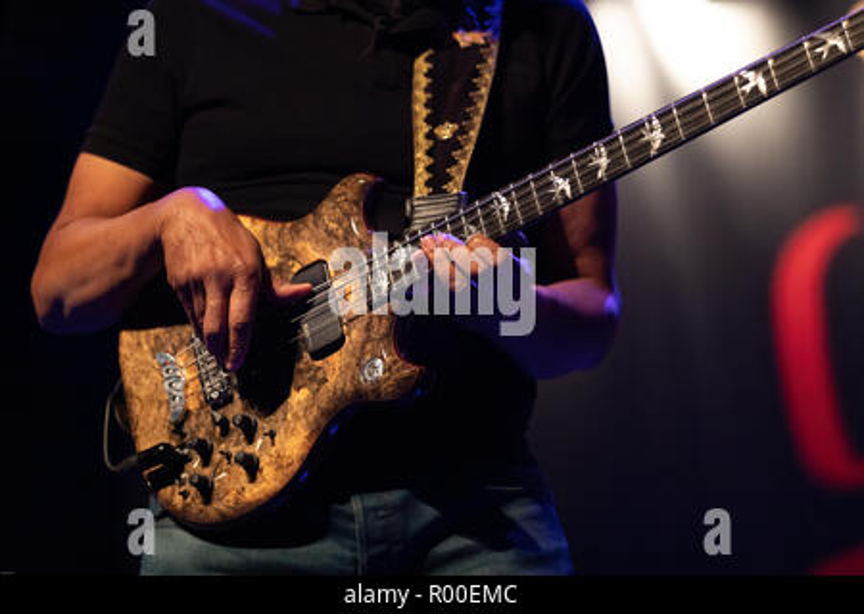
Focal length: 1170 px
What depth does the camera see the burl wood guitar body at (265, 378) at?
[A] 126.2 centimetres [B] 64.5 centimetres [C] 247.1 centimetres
A
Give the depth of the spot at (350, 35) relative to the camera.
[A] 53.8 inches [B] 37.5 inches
A
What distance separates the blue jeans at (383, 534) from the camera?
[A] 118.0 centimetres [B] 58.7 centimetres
A
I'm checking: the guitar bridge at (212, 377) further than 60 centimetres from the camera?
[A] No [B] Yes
B
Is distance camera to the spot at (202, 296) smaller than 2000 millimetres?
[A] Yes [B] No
A
